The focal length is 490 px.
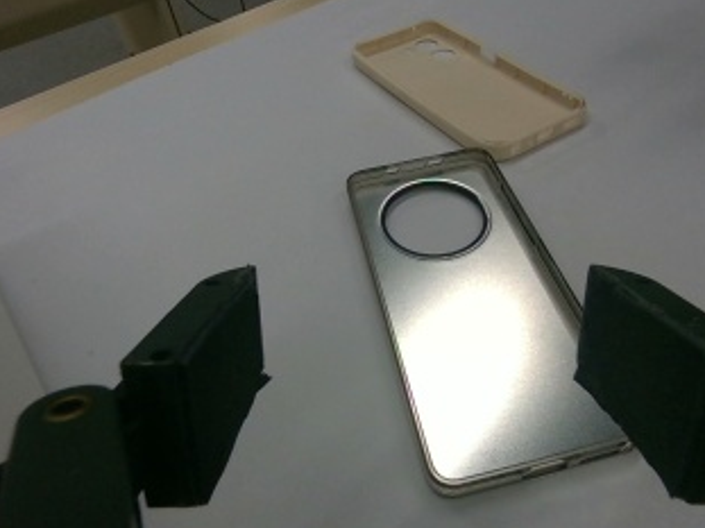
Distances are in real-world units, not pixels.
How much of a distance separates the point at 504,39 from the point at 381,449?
0.337m

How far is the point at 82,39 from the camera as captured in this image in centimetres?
223.8

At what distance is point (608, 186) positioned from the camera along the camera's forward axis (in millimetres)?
256

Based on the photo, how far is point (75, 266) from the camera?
0.258 metres

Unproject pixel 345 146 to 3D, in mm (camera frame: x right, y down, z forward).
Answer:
(-4, -73, 307)

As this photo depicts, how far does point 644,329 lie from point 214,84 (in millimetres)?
368

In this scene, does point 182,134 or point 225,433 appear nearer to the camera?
point 225,433

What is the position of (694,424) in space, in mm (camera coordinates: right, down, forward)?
(49, 23, 68)

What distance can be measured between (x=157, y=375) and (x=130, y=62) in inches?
19.13

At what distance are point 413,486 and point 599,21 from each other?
0.391 m

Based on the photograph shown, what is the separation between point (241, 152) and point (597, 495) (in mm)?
261

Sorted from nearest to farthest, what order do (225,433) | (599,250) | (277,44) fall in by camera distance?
(225,433) → (599,250) → (277,44)

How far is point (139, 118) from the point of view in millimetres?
355

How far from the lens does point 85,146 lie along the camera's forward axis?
13.27 inches

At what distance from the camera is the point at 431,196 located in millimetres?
266

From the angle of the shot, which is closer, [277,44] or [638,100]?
[638,100]

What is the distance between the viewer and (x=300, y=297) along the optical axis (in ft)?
0.747

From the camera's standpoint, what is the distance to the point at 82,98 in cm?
43.0

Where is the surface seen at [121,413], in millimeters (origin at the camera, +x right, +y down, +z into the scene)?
(-31, 20, 69)

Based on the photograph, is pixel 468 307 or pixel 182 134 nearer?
pixel 468 307

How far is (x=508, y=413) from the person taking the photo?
178 mm

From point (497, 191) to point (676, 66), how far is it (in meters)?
0.191

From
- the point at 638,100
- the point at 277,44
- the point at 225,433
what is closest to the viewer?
the point at 225,433
